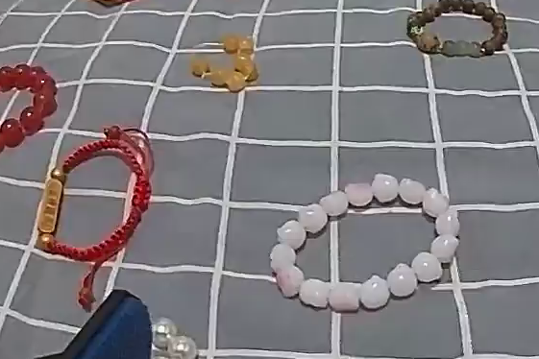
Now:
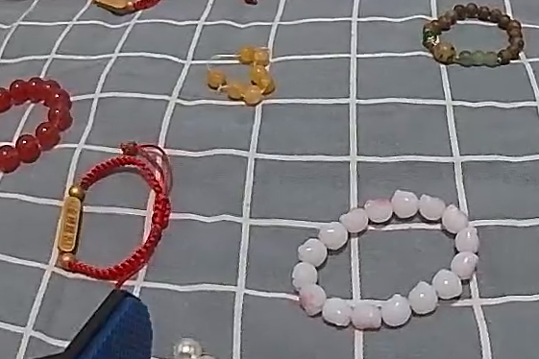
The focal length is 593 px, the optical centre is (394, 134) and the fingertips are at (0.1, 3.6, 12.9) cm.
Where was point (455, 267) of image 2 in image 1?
[435, 250]
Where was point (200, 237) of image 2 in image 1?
[179, 219]
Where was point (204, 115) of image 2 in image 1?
[187, 101]
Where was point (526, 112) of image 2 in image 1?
[509, 101]
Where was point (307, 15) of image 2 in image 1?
[293, 7]
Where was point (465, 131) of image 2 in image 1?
[447, 118]
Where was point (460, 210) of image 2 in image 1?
[441, 194]
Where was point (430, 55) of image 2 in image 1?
[414, 44]
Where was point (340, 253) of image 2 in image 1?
[319, 236]
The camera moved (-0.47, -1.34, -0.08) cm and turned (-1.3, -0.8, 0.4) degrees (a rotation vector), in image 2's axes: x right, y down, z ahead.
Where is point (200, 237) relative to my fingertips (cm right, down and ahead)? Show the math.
Same point in image 1: (179, 219)
Lens distortion: large, but it has little effect on this depth
Corrected for the turn = (179, 219) rotated by (1.3, 0.8, -0.4) degrees = (189, 206)
Disparity in y = 206 - 237 = -31 px
Pixels from centre = 206 - 134 = 72 px
Depth = (focal length * move down - pixels from centre * move ahead) / disparity = (593 * (-1.34) - 72 * (-0.08)) / (-31) = (-794.62 - (-5.76)) / (-31) = -788.86 / (-31) = 25.4 cm
Right of the camera ~ -8.8 cm
Down from the camera ~ 4.7 cm
Offset = (right, down, depth) - fingertips = (-8.8, 4.7, 25.4) - (0.1, 3.6, 12.9) = (-8.9, 1.1, 12.5) cm
Between the fingers? no
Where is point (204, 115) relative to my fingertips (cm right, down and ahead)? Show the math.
Same point in image 1: (187, 101)
Lens distortion: small
Corrected for the turn = (187, 101) rotated by (1.3, 0.8, -0.4) degrees = (196, 89)
Disparity in y = 89 - 115 = -26 px
Pixels from centre = 89 - 134 = -45 px
Depth = (focal length * move down - pixels from centre * move ahead) / disparity = (593 * (-1.34) - (-45) * (-0.08)) / (-26) = (-794.62 - 3.6) / (-26) = -798.22 / (-26) = 30.7 cm
Right of the camera ~ -10.2 cm
Down from the camera ~ -1.0 cm
Offset = (right, down, depth) - fingertips = (-10.2, -1.0, 30.7) - (0.1, 3.6, 12.9) = (-10.3, -4.6, 17.8) cm
Between the fingers? no
